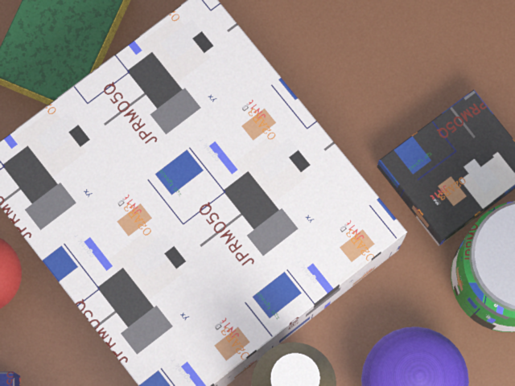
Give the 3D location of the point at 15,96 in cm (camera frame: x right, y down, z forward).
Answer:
(-17.9, -7.2, 126.8)

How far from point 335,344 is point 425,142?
15.9 centimetres

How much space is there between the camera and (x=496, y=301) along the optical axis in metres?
1.138

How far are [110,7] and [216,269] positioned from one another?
0.221 m

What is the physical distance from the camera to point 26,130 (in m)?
1.181

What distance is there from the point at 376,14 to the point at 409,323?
0.766 ft

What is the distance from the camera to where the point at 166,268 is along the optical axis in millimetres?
1162

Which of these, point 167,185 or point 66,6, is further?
point 66,6

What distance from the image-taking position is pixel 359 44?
1275 millimetres

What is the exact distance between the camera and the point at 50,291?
1240mm

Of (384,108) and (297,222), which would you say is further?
(384,108)

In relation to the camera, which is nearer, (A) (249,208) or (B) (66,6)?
(A) (249,208)

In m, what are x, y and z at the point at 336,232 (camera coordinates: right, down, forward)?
(0.054, 0.027, 1.166)

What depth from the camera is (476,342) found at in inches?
48.51

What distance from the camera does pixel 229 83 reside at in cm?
118.7

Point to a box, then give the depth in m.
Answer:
(453,167), 1.231 m

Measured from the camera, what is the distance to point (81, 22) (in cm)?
124.6

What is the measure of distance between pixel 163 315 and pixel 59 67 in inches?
8.24
